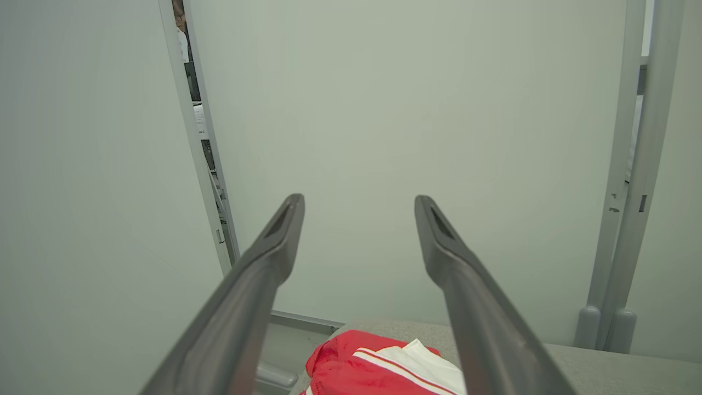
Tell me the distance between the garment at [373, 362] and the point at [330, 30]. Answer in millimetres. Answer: 647
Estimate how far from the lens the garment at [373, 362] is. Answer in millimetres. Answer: 264
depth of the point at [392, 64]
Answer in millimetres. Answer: 587
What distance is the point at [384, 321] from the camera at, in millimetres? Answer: 450
